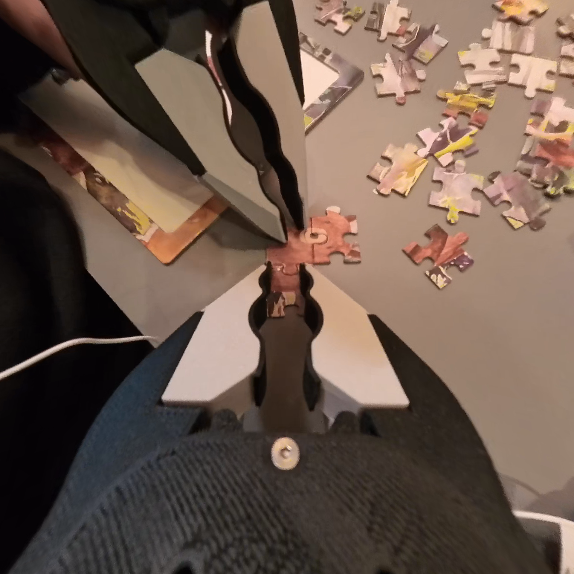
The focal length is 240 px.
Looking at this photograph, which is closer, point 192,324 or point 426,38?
point 192,324

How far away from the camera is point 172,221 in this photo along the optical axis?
168mm

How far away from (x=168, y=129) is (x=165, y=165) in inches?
3.75

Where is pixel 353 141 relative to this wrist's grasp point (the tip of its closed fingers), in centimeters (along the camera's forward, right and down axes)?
(2.9, 5.0, -9.5)

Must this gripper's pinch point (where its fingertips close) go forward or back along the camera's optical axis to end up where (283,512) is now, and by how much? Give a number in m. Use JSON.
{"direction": "back", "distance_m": 0.111}

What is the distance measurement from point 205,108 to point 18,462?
210 millimetres

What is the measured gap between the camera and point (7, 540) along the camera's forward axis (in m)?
0.143

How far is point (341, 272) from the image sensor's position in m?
0.157

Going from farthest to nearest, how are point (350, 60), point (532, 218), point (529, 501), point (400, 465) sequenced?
point (350, 60) → point (532, 218) → point (529, 501) → point (400, 465)

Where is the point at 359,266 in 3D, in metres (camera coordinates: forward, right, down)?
(0.158, 0.048, -0.014)

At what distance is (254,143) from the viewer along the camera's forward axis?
147 mm

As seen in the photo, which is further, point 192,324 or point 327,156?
point 327,156

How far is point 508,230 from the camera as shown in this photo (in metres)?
0.162

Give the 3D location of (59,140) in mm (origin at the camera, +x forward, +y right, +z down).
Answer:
(185, -174, -112)

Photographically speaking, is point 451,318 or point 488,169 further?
point 488,169

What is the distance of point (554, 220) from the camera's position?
16.2cm

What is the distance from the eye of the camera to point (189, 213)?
0.554ft

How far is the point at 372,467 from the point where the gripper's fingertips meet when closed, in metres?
0.117

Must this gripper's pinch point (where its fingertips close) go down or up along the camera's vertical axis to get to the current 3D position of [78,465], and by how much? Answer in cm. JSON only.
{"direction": "down", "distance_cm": 5.3}

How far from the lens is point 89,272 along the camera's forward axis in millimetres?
161

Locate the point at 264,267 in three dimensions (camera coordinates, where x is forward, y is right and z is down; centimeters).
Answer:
(12.4, -1.2, -1.0)

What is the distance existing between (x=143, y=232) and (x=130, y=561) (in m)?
0.169

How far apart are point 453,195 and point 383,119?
7.9 cm

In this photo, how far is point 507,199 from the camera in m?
0.166

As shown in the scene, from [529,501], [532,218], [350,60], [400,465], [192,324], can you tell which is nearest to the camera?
[400,465]
